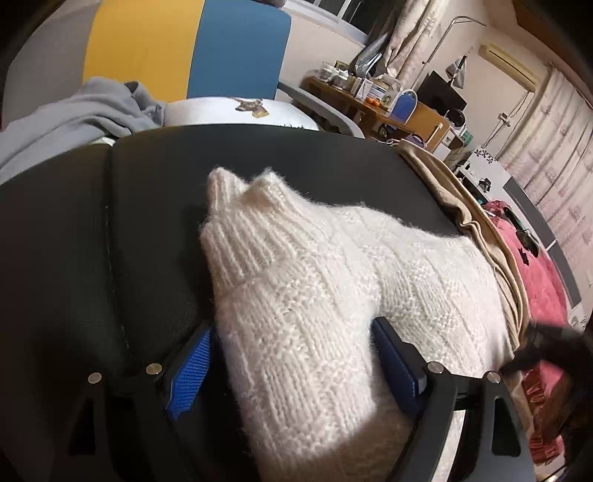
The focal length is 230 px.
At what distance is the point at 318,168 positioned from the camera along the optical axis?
1.046 ft

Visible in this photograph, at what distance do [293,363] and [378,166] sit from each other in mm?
446

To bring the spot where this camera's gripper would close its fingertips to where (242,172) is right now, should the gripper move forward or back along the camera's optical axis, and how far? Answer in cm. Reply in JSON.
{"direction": "forward", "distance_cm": 11.9}

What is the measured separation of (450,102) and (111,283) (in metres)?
2.707

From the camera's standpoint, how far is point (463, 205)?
405 mm

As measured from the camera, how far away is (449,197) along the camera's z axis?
41.6 cm

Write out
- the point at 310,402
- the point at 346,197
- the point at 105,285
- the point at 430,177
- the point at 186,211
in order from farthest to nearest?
the point at 430,177 → the point at 346,197 → the point at 186,211 → the point at 105,285 → the point at 310,402

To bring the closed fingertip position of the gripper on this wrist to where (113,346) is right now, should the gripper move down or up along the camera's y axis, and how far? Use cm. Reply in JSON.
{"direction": "down", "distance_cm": 2.2}

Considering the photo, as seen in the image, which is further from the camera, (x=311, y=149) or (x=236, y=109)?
(x=236, y=109)

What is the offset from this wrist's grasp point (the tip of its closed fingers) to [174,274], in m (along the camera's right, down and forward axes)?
(-0.088, -0.022, 0.023)

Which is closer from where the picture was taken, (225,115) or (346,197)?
(346,197)

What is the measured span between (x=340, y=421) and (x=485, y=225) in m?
0.564

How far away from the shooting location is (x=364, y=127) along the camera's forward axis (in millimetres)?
952

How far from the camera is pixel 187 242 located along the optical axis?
173 millimetres

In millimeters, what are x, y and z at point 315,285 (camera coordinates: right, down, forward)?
(10, 12, 100)

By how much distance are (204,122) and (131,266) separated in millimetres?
498

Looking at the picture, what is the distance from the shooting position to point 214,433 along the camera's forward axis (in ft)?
0.317

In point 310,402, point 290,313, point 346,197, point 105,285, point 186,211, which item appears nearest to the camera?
point 310,402

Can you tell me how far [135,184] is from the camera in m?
0.186

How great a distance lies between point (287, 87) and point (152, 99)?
1.678ft

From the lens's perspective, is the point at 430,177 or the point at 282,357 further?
the point at 430,177

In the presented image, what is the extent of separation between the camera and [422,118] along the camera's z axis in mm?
1491

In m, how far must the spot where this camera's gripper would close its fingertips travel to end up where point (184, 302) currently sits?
0.076

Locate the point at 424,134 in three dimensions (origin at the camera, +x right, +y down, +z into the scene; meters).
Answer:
(1.166, -1.093, 1.552)

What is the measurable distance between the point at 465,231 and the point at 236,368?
1.711 ft

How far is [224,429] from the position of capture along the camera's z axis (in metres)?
0.100

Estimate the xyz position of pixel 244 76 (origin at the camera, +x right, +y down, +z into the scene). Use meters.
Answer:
(-0.179, -0.669, 0.630)
